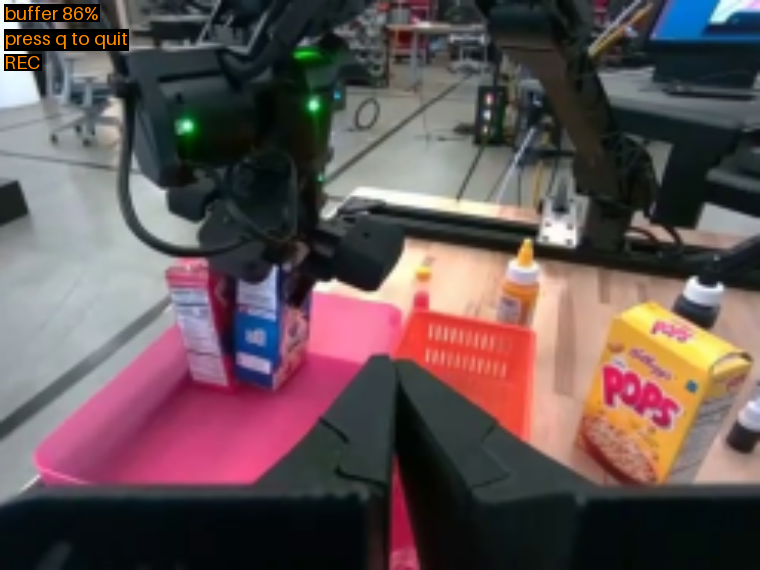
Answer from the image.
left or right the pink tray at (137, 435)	Left
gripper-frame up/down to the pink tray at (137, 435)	Down: 19.5cm
